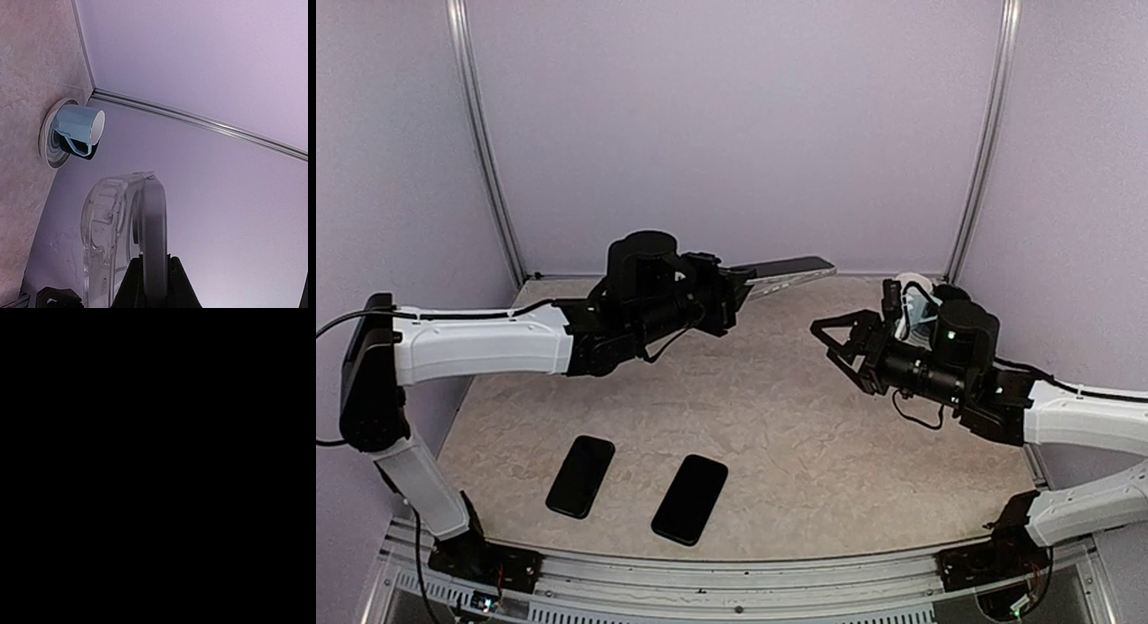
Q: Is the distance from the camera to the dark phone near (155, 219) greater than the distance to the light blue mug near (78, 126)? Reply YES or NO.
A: NO
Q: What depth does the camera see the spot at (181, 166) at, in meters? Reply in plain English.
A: The z-distance from the camera to the spot at (181, 166) is 0.735 m.
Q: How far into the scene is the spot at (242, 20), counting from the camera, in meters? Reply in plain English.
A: The camera is separated from the spot at (242, 20) by 0.386 m.
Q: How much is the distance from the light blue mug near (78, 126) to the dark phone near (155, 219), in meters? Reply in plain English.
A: The actual distance between the light blue mug near (78, 126) and the dark phone near (155, 219) is close to 0.426 m.
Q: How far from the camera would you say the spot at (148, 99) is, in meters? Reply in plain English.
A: In camera coordinates, the spot at (148, 99) has a depth of 0.762 m.
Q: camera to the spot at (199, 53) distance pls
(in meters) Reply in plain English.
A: The spot at (199, 53) is at a depth of 0.512 m.
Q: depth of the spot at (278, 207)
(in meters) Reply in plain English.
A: Judging by eye, the spot at (278, 207) is 0.703 m from the camera.
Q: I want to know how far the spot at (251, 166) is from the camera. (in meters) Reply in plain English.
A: The scene depth at the spot at (251, 166) is 0.749 m.
